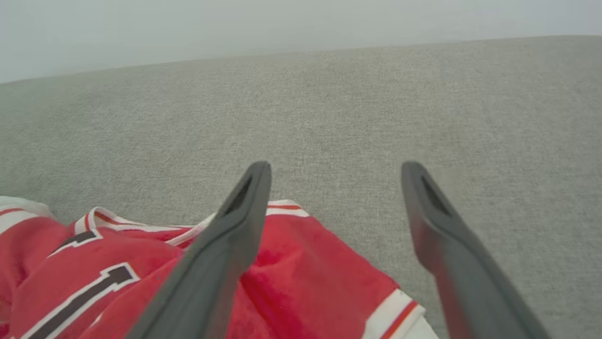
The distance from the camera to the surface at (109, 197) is 11 inches.
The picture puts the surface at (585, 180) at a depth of 8 inches.
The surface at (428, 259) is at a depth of 3 inches.
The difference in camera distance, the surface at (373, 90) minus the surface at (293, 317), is 7 inches.
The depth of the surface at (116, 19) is 25 inches.
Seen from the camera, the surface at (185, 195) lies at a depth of 10 inches.
